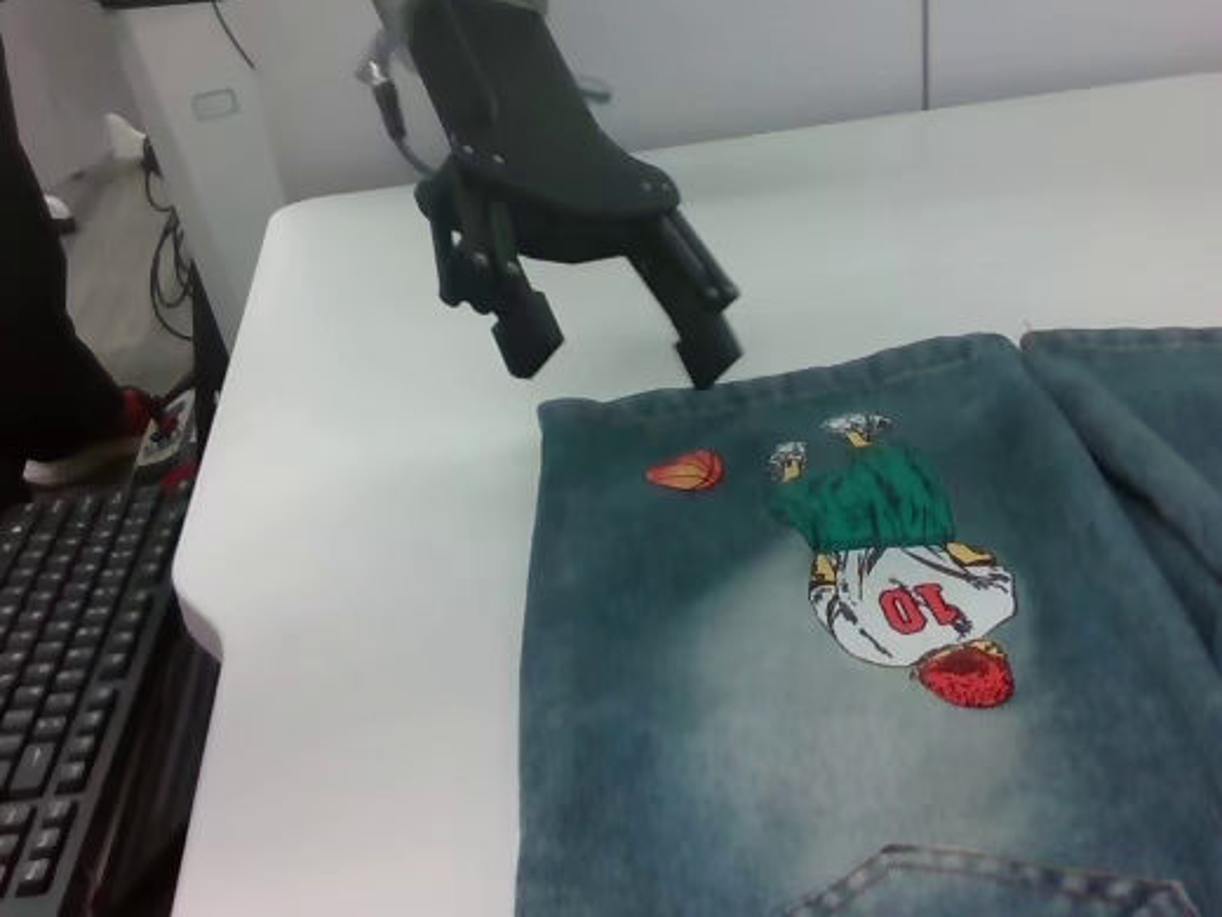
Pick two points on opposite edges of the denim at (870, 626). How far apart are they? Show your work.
Physical size ≈ 19.2 cm
Edges: (525, 626), (1202, 626)
Size in the image = 1202 − 525 = 677 px
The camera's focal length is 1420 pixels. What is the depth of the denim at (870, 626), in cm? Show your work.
Distance = focal length × physical size / size in the image = 1420 × 19.2 / 677 = 40.3 cm
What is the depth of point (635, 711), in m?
0.40
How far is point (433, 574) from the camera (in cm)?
46.8
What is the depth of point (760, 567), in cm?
44.7
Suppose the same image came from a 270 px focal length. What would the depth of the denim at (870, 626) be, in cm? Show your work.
Distance = focal length × physical size / size in the image = 270 × 19.2 / 677 = 7.7 cm
